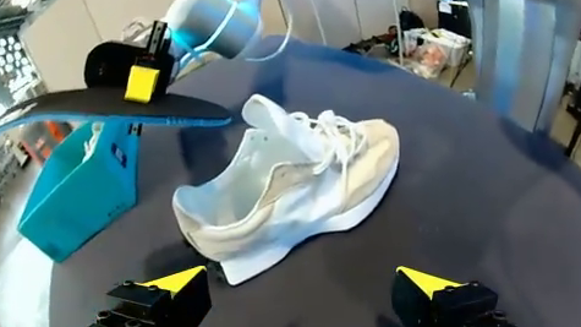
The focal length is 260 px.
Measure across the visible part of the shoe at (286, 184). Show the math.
Actual size: about 21.5 cm
Opposite edges: (222, 266), (340, 117)
Size in pixels = sqrt((340 - 222)^2 + (266 - 117)^2) = 190 px
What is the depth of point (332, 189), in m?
0.272
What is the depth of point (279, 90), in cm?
59.8
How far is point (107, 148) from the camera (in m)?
0.410
